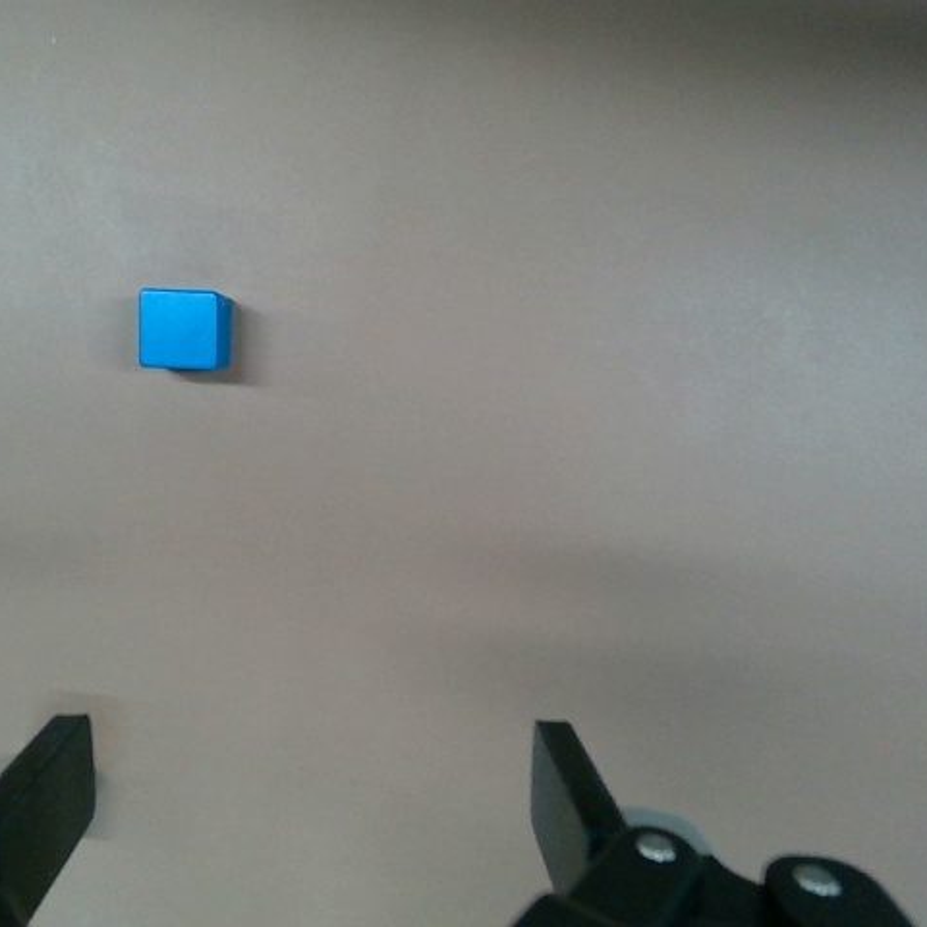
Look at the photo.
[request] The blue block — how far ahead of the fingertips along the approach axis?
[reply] Roughly 32.4 centimetres
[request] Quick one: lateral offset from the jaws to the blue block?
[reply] Left: 10.5 centimetres
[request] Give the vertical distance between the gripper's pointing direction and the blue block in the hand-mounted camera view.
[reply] Up: 11.0 centimetres
